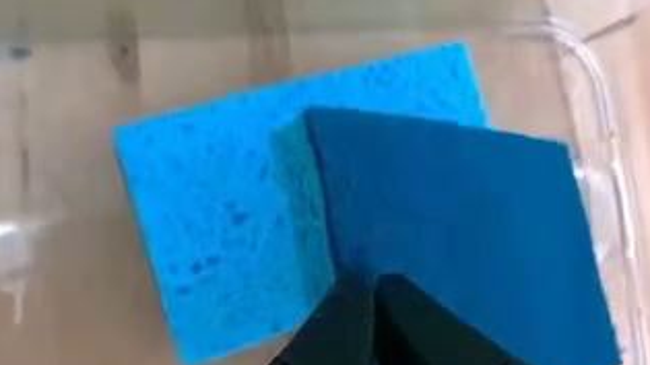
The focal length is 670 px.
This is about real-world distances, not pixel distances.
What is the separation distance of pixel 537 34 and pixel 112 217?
15.6 cm

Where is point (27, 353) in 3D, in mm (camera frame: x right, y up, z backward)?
(-77, -44, -171)

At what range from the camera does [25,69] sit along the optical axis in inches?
7.08

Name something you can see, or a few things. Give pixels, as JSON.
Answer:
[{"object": "dark blue block sponge", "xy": [461, 244]}]

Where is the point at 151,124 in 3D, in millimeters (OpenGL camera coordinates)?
(-42, 14, -163)

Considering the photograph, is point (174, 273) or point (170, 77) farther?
point (170, 77)

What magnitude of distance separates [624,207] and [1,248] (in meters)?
0.204

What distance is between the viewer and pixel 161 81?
191 mm

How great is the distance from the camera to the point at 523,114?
0.754 feet

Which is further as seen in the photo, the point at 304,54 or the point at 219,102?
the point at 304,54

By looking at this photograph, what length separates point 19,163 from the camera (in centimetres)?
17.6

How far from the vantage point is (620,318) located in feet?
0.767

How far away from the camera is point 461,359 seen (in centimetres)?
7.5

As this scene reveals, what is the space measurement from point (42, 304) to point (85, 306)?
0.011 metres

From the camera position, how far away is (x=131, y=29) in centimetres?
19.0

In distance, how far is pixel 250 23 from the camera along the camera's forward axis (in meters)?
0.202

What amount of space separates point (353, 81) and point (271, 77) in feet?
0.097

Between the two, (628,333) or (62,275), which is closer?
(62,275)
